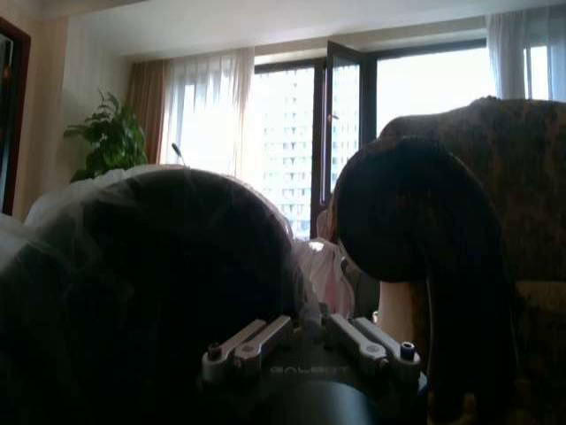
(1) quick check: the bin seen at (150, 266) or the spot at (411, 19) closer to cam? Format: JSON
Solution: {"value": "bin seen at (150, 266)"}
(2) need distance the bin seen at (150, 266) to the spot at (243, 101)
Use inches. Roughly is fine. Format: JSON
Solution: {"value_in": 137}
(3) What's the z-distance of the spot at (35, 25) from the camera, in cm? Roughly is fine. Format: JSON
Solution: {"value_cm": 302}
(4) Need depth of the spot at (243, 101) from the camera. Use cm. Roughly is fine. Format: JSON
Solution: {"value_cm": 348}
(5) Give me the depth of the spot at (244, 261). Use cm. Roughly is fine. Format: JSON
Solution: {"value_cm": 22}
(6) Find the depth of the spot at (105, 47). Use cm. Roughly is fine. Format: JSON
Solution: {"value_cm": 341}
